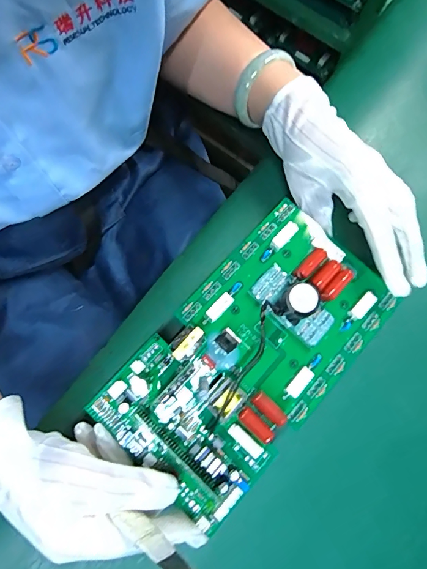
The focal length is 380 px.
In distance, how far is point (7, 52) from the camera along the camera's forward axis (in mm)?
230

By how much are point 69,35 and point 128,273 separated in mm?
246

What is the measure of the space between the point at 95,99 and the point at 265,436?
277 millimetres

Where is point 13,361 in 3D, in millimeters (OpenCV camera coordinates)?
(-204, 78, 387)

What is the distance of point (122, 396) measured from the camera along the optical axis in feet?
0.923

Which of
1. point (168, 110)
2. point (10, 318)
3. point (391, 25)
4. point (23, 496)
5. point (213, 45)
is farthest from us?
point (391, 25)

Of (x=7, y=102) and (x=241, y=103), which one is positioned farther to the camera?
(x=241, y=103)

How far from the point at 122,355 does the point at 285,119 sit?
24.1cm

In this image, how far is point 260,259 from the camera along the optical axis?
313 millimetres

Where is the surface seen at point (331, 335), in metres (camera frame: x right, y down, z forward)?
(0.092, 0.040, 0.307)

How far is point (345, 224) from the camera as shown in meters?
0.356

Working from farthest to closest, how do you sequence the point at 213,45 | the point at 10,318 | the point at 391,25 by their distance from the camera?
the point at 391,25, the point at 10,318, the point at 213,45

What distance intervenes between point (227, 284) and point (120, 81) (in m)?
0.177

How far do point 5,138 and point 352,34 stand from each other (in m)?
0.516

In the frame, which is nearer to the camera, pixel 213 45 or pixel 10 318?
pixel 213 45

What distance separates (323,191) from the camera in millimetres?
318

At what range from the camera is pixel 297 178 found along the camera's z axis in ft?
1.055

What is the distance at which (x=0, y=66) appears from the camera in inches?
9.20

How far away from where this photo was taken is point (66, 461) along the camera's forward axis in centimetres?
23.9

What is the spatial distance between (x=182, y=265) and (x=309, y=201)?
123 mm

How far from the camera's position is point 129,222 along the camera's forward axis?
420mm

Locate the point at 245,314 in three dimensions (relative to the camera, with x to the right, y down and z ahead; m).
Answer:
(0.025, 0.024, 0.305)
